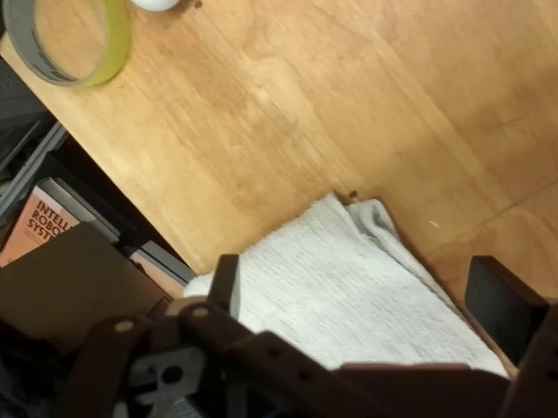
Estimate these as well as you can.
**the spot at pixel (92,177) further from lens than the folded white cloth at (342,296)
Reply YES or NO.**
YES

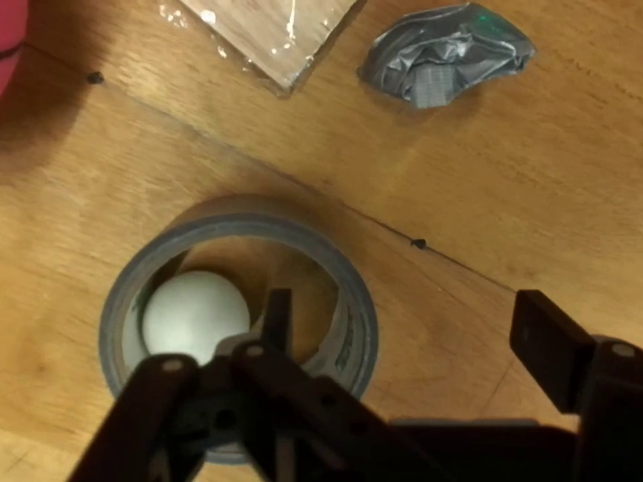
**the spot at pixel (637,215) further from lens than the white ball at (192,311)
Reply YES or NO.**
YES

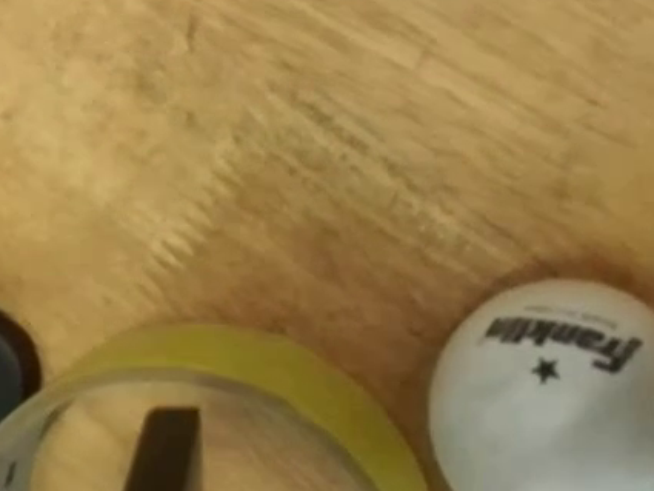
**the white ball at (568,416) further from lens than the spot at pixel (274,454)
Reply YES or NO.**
NO

